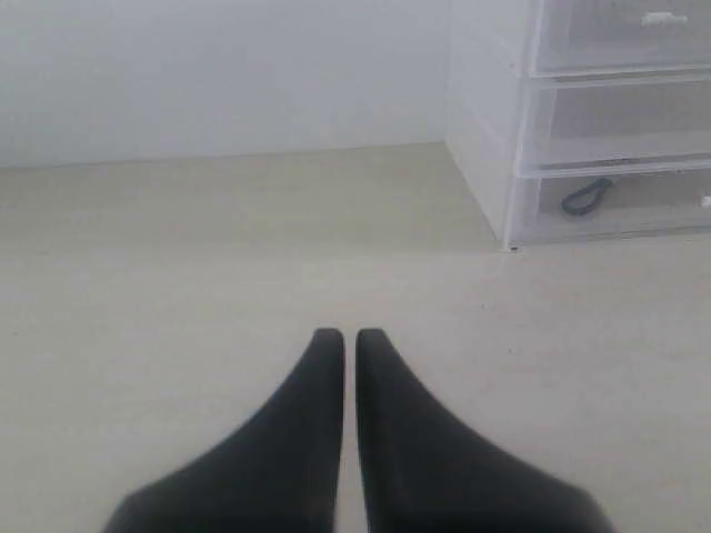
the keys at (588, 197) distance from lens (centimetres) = 48.0
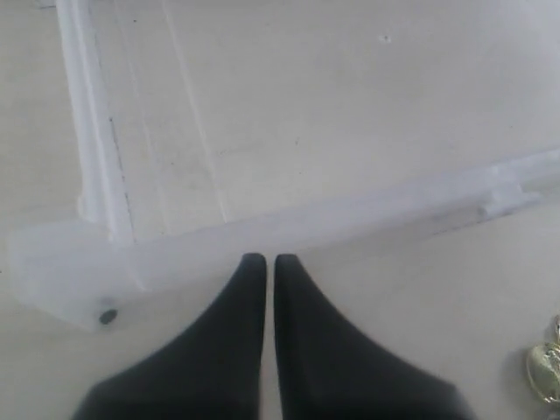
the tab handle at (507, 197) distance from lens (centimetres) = 22.6
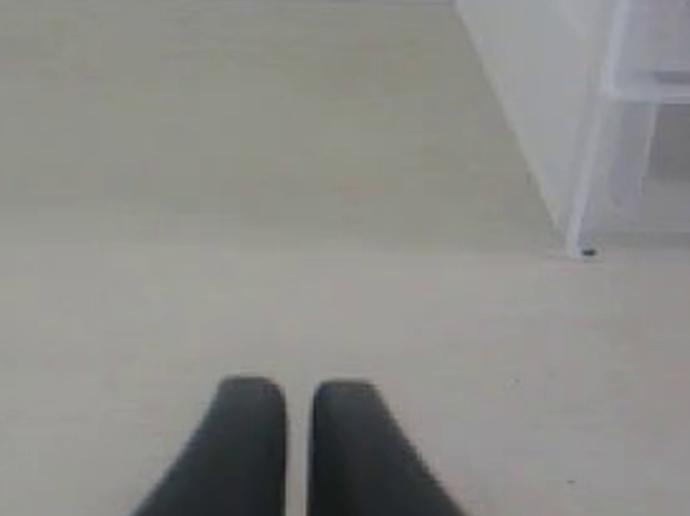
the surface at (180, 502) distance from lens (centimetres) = 9.7
